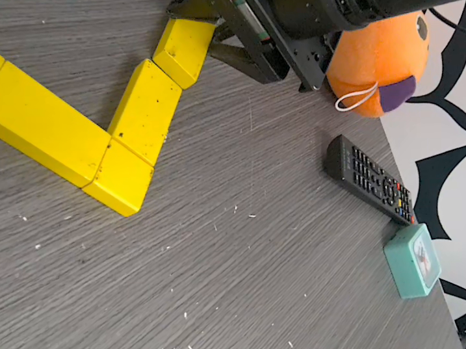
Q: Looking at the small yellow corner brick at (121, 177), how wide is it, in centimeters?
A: Approx. 2.9 centimeters.
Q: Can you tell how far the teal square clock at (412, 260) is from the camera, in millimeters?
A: Approx. 462 millimeters.
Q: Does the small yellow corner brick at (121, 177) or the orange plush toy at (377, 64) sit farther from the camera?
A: The orange plush toy.
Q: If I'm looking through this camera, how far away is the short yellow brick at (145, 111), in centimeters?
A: Approx. 26.5 centimeters.
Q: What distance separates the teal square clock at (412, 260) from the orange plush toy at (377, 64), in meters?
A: Approx. 0.195 meters.
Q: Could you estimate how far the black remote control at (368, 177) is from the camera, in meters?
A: Approx. 0.445 meters.
